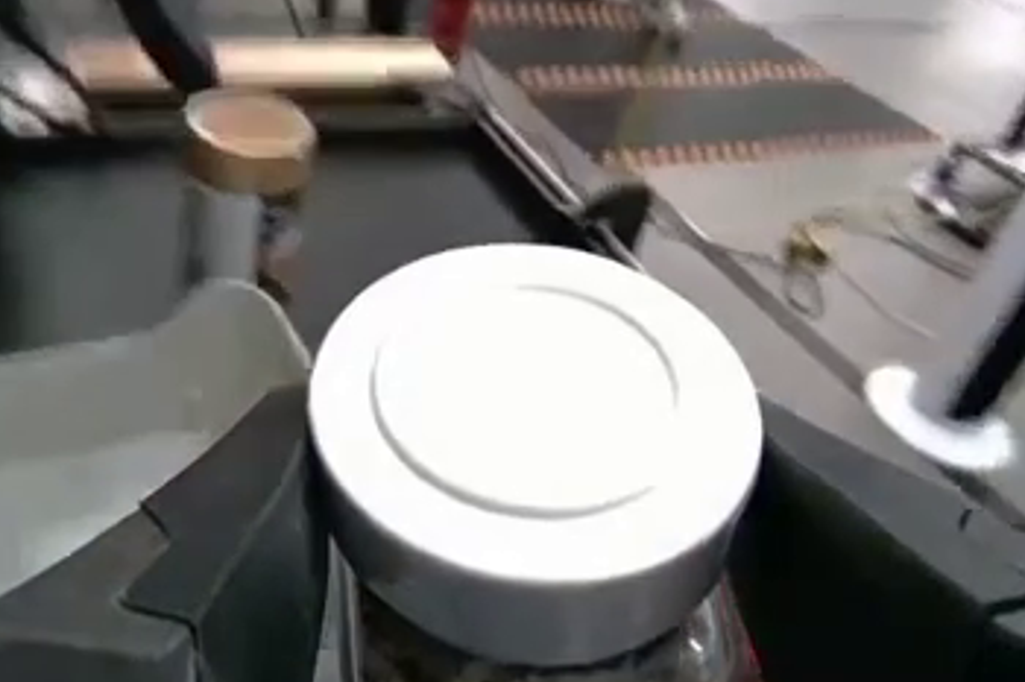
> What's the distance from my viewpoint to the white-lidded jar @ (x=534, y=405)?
The camera is 9.1cm from the white-lidded jar @ (x=534, y=405).
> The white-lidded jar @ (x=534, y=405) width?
It's about 4.0cm across.
